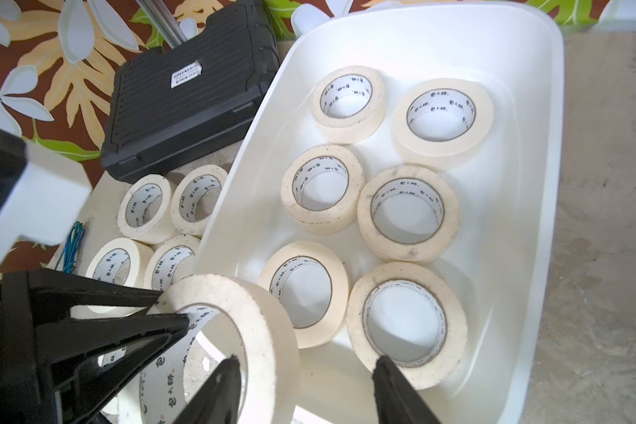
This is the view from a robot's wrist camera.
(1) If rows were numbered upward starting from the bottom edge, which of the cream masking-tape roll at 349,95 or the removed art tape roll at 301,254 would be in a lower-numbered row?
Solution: The removed art tape roll
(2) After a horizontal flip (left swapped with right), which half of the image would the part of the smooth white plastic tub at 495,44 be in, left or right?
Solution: Left
